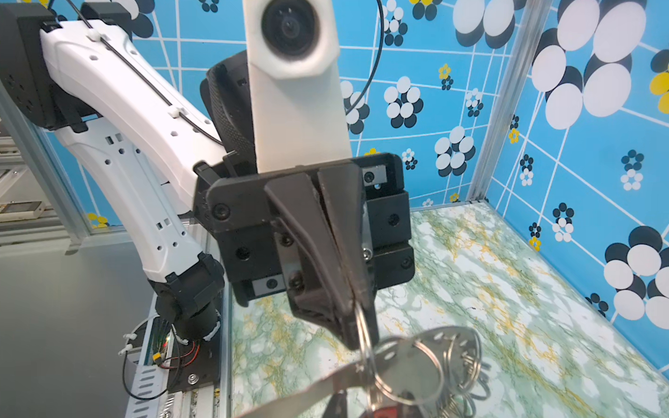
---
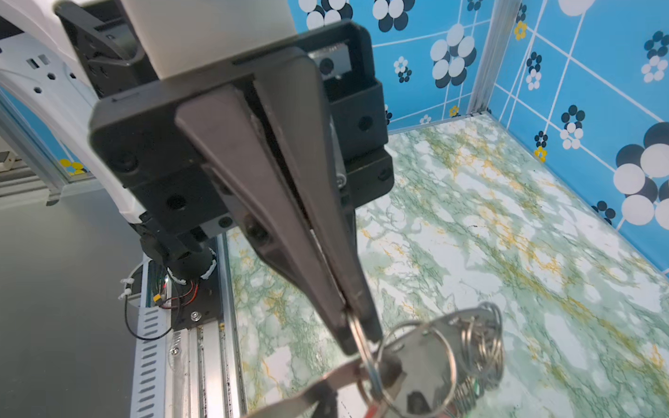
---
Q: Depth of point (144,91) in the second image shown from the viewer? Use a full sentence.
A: Seen from the camera, point (144,91) in the second image shown lies at a depth of 11.6 centimeters.
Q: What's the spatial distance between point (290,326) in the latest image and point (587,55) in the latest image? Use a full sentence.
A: The Euclidean distance from point (290,326) in the latest image to point (587,55) in the latest image measures 73.4 centimeters.
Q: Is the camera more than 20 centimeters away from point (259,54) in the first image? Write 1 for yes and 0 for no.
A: 0
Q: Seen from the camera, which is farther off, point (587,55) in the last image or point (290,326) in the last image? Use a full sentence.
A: Comparing point (587,55) in the last image with point (290,326) in the last image, the object at greater depth is point (587,55) in the last image.
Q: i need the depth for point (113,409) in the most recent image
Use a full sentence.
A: Point (113,409) in the most recent image is at a depth of 42.2 centimeters.
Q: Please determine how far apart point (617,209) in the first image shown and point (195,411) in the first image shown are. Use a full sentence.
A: The segment joining point (617,209) in the first image shown and point (195,411) in the first image shown has a length of 81.5 centimeters.
